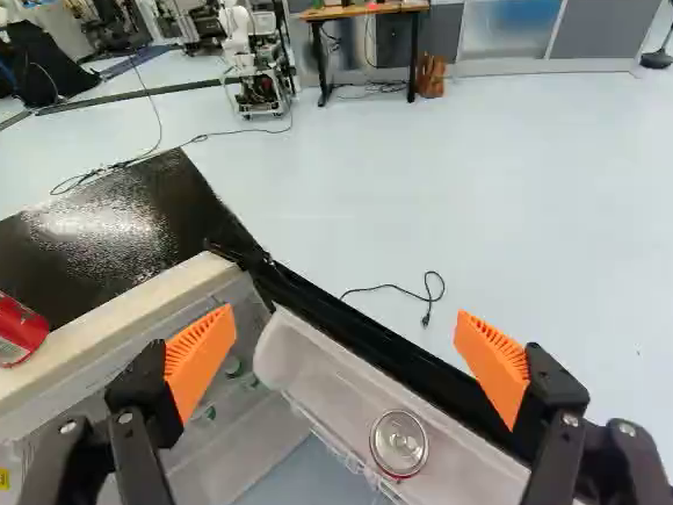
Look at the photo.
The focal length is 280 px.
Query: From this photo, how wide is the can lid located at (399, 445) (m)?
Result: 0.053 m
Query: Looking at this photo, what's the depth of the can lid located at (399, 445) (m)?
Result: 0.257 m
